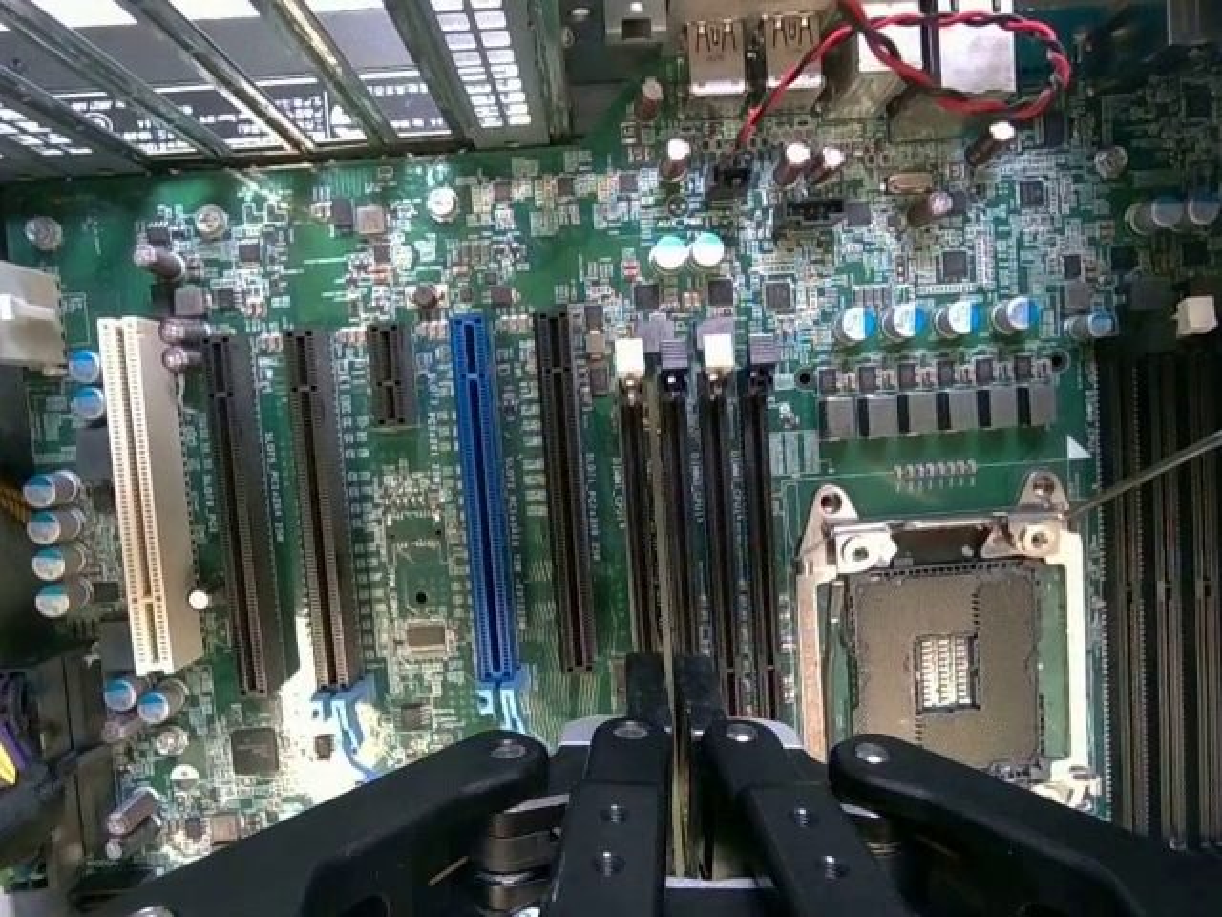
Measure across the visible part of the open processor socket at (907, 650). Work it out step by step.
Actual size ≈ 7.7 cm
Endpoints: (799, 658), (1084, 638)
Size in pixels = sqrt((1084 - 799)^2 + (658 - 638)^2) = 286 px
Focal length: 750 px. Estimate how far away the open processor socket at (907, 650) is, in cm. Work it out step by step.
Depth = focal length * actual size / size in pixels = 750 * 7.7 / 286 = 20.2 cm
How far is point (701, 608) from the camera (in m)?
0.195
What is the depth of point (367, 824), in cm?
8.4
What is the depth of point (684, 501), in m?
0.192
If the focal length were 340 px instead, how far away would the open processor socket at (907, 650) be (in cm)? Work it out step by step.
Depth = focal length * actual size / size in pixels = 340 * 7.7 / 286 = 9.2 cm
